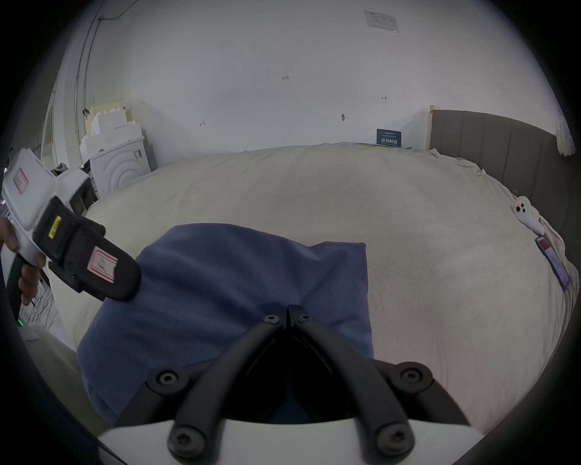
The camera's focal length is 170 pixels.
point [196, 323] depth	4.4 inches
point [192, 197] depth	13.7 inches
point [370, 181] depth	13.1 inches
